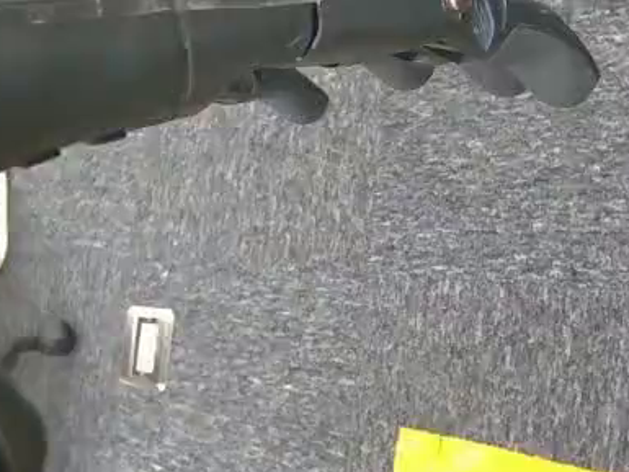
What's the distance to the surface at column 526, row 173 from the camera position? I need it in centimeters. 66.4 cm
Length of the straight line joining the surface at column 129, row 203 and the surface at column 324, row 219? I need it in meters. 0.404 m
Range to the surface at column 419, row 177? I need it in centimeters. 75.2 cm
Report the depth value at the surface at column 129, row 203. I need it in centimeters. 112.0 cm
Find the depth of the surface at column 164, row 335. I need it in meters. 1.022 m
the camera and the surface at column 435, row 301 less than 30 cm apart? no
